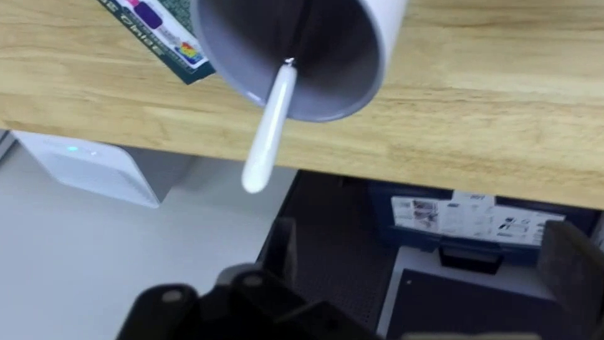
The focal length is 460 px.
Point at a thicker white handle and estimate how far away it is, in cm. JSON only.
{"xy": [258, 166], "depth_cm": 19.4}
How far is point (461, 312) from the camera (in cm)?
85.2
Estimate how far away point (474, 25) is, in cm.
29.6
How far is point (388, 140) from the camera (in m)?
0.407
